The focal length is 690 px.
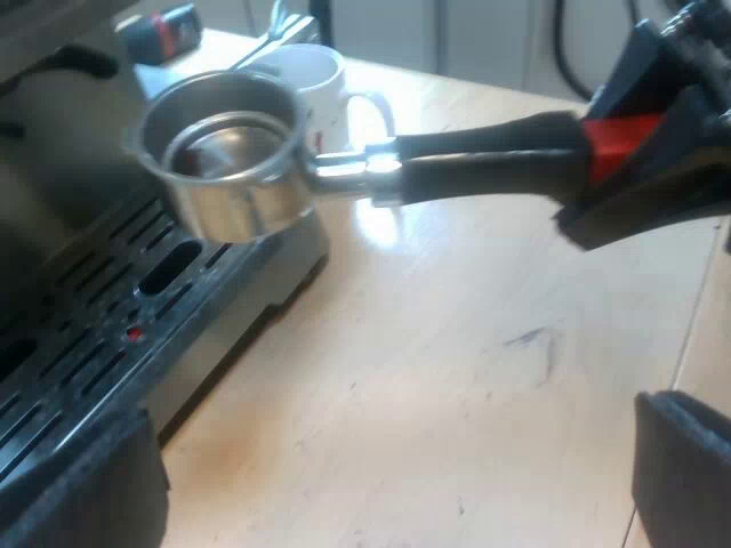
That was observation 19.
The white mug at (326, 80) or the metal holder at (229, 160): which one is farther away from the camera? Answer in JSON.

{"value": "white mug"}

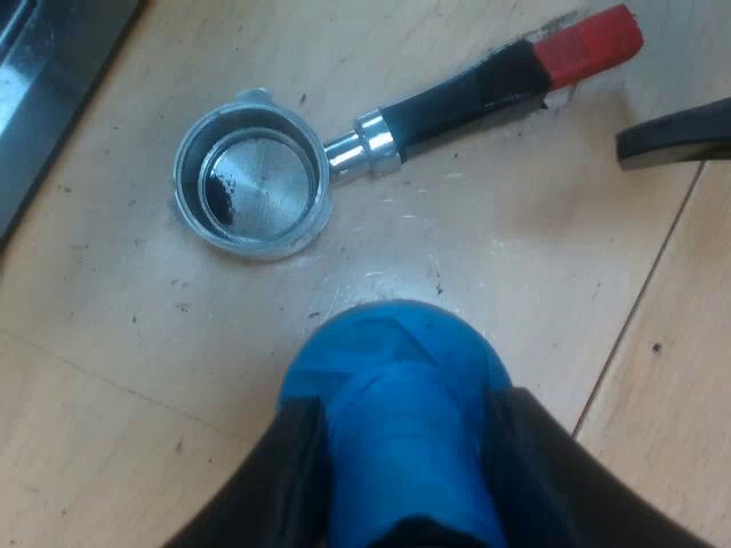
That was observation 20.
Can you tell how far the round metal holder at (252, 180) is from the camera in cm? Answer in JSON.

{"value_cm": 28.9}

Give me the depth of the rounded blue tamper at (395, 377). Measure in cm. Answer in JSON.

{"value_cm": 12.4}

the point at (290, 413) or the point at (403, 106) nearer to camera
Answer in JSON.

{"value": "point at (290, 413)"}

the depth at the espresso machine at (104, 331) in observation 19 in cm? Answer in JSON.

{"value_cm": 40.2}

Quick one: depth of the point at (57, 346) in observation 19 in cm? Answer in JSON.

{"value_cm": 39.4}

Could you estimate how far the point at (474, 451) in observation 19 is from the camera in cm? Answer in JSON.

{"value_cm": 39.7}

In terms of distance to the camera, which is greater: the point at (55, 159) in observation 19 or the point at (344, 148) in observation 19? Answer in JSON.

{"value": "point at (344, 148) in observation 19"}

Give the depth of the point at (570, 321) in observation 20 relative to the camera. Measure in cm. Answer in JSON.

{"value_cm": 30.7}

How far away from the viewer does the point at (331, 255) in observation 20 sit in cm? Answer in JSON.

{"value_cm": 30.3}

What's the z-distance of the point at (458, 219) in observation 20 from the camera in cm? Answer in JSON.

{"value_cm": 31.0}

